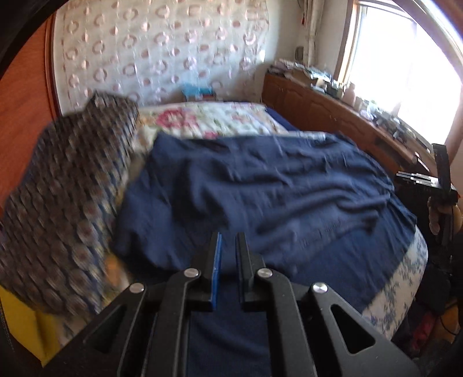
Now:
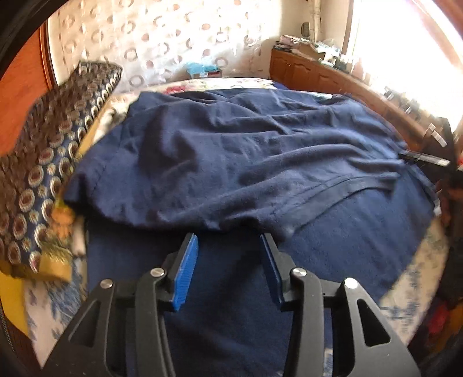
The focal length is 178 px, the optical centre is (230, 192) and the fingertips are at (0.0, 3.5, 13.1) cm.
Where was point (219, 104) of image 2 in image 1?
[233, 154]
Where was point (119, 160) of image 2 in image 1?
[157, 212]
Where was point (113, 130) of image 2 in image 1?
[141, 178]
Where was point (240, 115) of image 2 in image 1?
[251, 168]
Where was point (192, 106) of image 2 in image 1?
[213, 160]
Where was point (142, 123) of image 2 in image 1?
[170, 174]
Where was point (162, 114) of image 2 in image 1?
[189, 167]
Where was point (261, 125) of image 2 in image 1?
[269, 178]
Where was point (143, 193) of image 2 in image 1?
[182, 243]
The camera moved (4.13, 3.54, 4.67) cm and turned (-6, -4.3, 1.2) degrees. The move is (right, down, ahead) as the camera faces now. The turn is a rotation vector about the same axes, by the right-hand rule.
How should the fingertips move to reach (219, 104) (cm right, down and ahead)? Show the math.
Same point in image 1: (233, 154)
Lens distortion: too large to triangulate
Estimated depth: about 22.0 cm
Right of the camera: about -1.5 cm
Down from the camera: about -11.9 cm
Offset = (right, down, depth) - fingertips = (-1.5, -11.9, 22.0) - (0.0, 3.5, 13.1) = (-1.5, -15.4, 8.9) cm
Between the fingers? no
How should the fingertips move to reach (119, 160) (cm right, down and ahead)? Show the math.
Same point in image 1: (157, 212)
Lens distortion: too large to triangulate
Estimated depth: about 15.1 cm
Right of the camera: about -11.0 cm
Down from the camera: about -3.1 cm
Offset = (right, down, depth) - fingertips = (-11.0, -3.1, 15.1) - (0.0, 3.5, 13.1) = (-11.0, -6.6, 2.0) cm
Between the fingers? no
